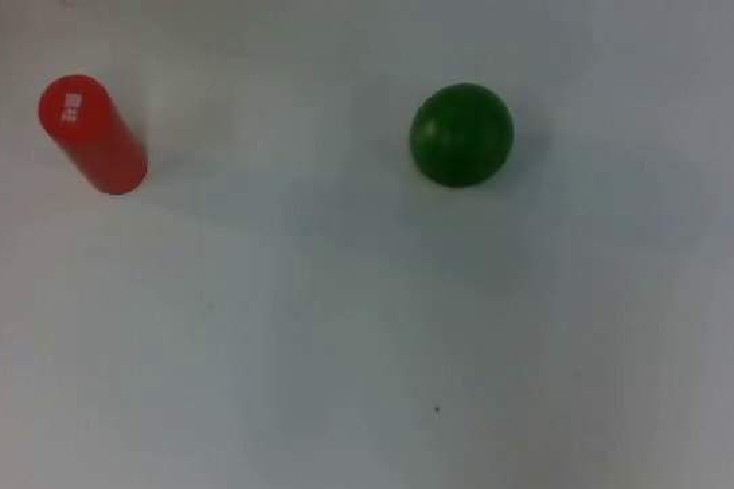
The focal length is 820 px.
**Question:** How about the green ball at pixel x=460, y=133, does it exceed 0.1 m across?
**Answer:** No.

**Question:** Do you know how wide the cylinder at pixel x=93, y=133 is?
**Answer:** 0.027 m.

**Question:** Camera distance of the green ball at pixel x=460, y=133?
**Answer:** 0.346 m.

